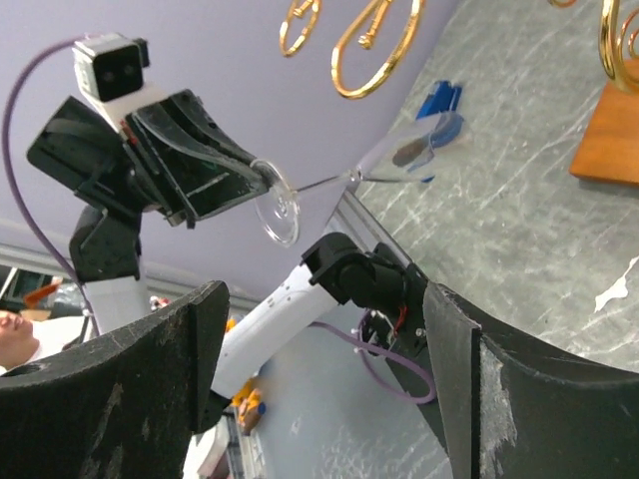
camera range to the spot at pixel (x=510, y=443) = 7.2 cm
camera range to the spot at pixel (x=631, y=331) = 35.1 cm
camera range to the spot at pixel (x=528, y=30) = 55.5 cm
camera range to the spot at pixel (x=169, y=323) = 10.5 cm
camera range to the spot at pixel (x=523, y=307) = 44.6 cm
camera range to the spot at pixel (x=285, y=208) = 32.1 cm
